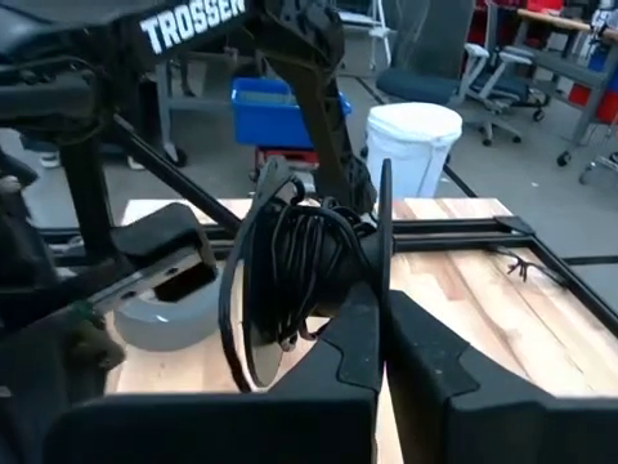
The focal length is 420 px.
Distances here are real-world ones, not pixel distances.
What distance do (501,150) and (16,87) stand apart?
11.990 feet

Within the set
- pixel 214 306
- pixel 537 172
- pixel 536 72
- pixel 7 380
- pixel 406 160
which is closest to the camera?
pixel 7 380

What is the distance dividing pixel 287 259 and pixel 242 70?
317.4cm

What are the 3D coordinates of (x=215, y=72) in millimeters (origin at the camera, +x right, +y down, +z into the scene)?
(-660, -1137, 3036)

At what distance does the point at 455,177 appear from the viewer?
9.362 ft

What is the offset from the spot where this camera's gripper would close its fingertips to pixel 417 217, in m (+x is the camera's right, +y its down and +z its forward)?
(0.197, -0.048, 0.701)

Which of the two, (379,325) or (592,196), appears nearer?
(379,325)

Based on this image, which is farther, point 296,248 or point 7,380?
point 7,380

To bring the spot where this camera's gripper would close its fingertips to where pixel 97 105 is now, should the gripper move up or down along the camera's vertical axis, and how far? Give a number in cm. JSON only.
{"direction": "up", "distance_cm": 8.8}

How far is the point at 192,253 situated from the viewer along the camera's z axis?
0.646 feet

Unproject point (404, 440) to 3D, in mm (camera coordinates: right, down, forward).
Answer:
(19, 41, 80)

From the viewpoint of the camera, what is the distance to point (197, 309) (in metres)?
0.50

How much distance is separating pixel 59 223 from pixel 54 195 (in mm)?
274

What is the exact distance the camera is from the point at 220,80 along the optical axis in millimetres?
2870

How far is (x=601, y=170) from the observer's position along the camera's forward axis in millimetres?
3158

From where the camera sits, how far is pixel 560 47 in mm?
3569

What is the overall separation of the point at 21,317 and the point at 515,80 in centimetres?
400.5

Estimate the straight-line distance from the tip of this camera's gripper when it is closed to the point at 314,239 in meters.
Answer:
0.03

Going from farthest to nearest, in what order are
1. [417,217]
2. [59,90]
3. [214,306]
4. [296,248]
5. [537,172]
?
[537,172], [417,217], [214,306], [59,90], [296,248]

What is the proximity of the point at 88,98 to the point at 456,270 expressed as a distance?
0.60 meters

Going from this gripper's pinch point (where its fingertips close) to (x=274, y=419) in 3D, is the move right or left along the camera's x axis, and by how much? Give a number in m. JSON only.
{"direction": "left", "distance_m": 0.022}

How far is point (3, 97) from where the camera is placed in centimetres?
19.4

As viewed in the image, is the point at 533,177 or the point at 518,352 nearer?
the point at 518,352

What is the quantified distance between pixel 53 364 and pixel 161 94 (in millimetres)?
2378

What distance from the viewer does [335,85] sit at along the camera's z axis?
478mm

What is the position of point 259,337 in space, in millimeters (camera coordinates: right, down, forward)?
(-14, 30, 120)

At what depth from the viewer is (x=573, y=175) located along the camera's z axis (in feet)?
10.02
